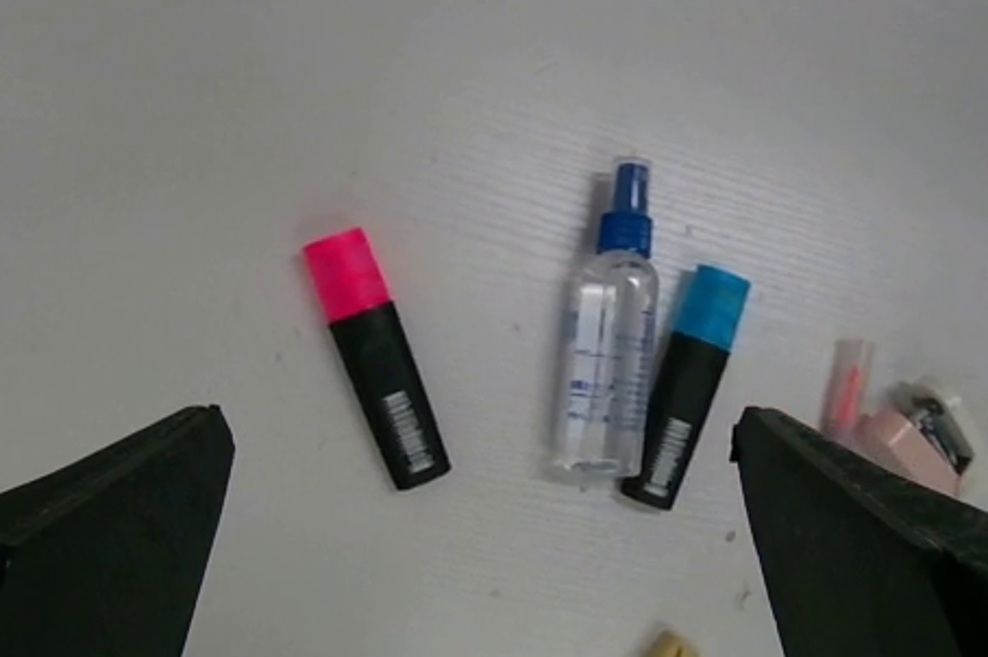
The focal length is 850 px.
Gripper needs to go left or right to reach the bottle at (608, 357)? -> Right
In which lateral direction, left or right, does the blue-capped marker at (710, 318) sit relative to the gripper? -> Right
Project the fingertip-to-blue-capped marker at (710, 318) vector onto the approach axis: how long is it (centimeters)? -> 15.1 centimetres
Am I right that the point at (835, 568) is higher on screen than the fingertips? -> No
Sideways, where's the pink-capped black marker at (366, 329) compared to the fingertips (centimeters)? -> Left 5.2 centimetres
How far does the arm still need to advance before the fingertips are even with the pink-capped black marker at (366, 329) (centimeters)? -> 12.9 centimetres
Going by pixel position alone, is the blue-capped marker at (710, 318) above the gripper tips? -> Yes
